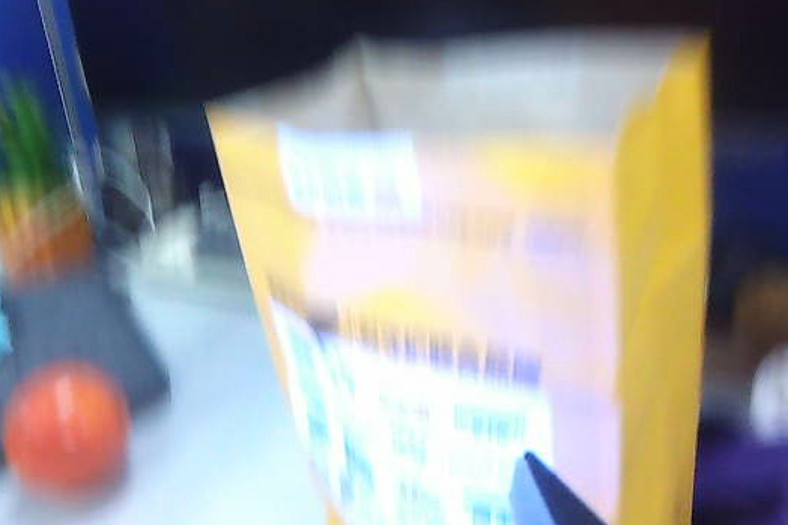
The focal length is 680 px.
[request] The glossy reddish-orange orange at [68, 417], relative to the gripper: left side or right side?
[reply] left
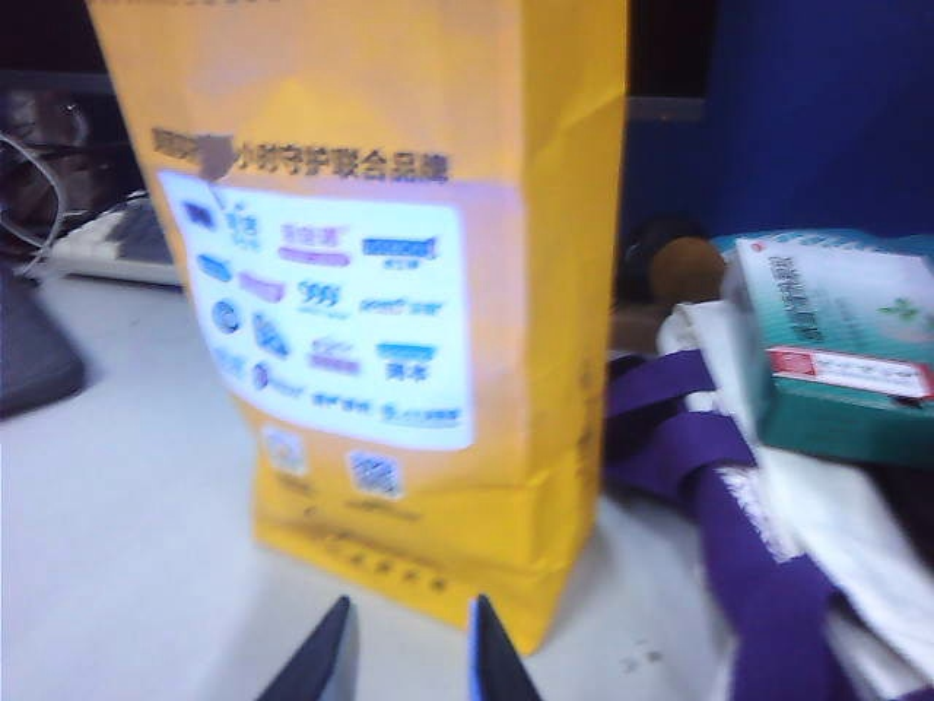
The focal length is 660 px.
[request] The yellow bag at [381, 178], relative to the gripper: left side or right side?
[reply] left
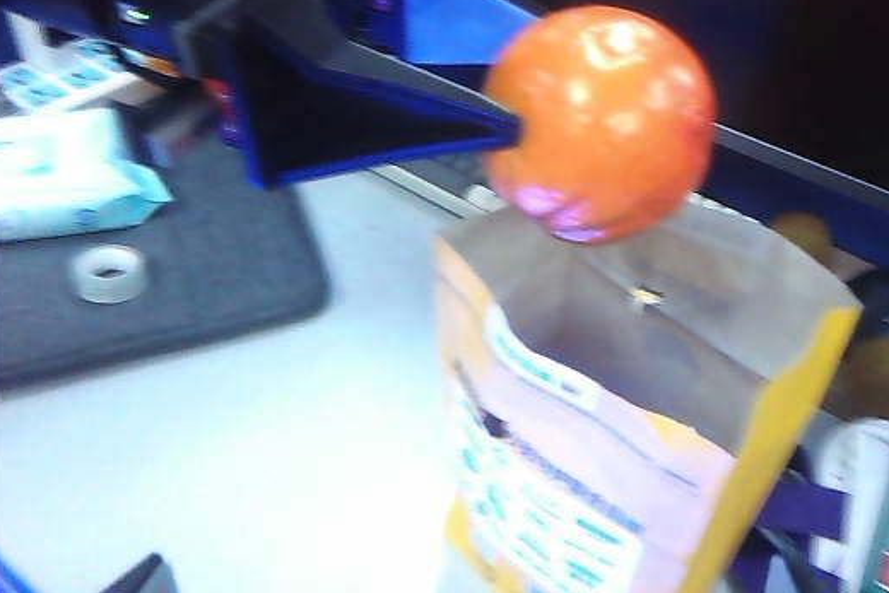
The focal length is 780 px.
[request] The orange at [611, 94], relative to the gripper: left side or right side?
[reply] right
